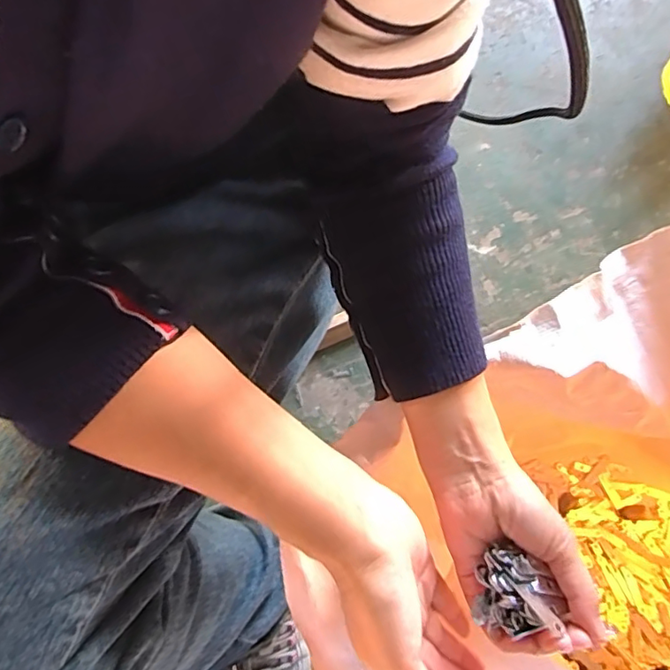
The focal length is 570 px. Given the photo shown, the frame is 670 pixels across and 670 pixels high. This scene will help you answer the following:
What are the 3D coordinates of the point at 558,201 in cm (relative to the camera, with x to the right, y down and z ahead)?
(31.7, -18.9, 80.3)

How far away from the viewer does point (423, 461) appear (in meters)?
0.32

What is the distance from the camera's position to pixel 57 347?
23.5cm

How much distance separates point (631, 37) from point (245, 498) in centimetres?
91.9

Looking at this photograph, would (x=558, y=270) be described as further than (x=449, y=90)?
Yes

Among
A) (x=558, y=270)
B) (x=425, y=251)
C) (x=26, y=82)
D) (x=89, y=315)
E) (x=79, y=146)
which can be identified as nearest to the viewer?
(x=26, y=82)

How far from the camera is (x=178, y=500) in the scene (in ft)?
0.96

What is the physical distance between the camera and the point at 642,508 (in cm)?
68.2

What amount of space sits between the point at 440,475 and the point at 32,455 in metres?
0.21

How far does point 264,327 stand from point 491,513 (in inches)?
6.40

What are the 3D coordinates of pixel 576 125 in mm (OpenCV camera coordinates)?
(360, -311, 841)

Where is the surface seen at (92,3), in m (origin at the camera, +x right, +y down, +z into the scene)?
(-0.070, -0.095, 0.163)

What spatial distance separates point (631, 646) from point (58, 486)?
0.65m

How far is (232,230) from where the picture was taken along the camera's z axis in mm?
320

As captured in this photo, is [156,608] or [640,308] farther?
[640,308]

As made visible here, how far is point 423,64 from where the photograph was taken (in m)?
0.22

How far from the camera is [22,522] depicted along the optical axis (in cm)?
24.7

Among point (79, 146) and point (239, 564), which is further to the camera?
point (239, 564)

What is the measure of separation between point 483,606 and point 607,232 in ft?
2.02

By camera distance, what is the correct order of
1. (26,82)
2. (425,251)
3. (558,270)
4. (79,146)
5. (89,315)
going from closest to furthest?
(26,82), (79,146), (89,315), (425,251), (558,270)

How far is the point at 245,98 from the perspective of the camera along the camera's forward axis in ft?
0.70

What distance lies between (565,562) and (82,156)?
31.0cm

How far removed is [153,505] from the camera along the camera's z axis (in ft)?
0.92
